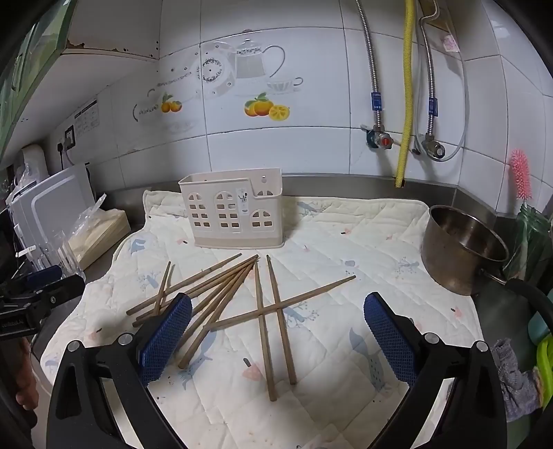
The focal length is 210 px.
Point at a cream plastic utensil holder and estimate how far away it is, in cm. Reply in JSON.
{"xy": [233, 209], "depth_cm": 37.7}
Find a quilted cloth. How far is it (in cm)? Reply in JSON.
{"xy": [346, 393], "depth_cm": 16.7}
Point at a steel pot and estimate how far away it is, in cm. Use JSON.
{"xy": [458, 265], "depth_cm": 23.7}
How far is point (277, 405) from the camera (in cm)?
16.3
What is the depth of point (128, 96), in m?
0.398
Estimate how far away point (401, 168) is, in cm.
41.0
